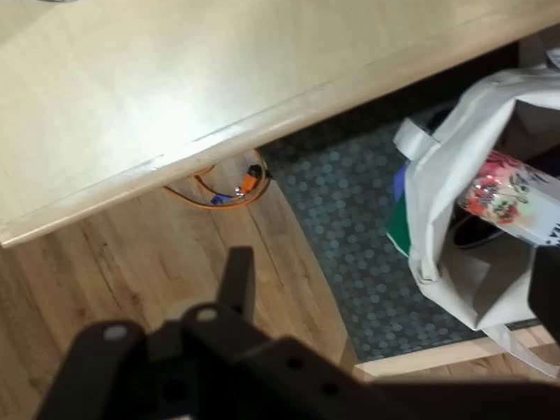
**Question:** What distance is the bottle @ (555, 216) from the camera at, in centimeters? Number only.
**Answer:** 46.5

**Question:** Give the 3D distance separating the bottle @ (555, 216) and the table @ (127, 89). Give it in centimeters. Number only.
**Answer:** 40.7

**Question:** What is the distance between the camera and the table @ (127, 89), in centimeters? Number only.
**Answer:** 47.0

